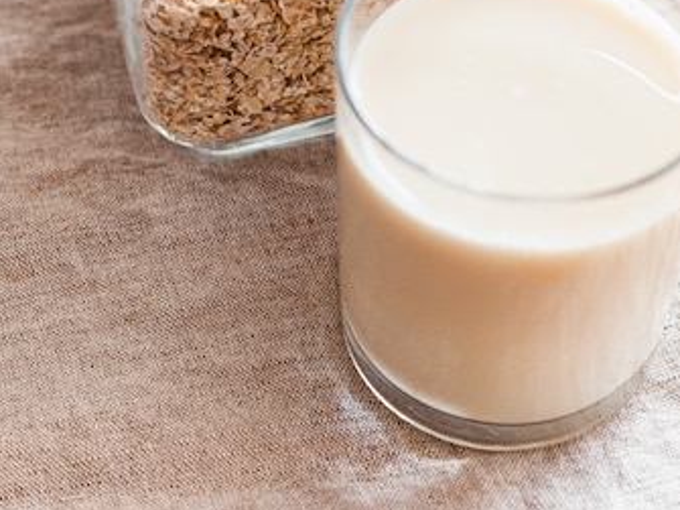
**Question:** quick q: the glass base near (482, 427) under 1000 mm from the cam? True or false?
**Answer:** True.

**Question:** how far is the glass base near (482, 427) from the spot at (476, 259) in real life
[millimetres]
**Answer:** 58 mm.

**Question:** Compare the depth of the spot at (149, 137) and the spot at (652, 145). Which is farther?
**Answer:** The spot at (149, 137).

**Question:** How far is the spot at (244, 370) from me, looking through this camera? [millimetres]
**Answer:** 575 mm.

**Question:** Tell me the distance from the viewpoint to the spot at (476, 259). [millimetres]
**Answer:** 516 mm.

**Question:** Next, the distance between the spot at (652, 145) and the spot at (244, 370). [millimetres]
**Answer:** 110 mm.

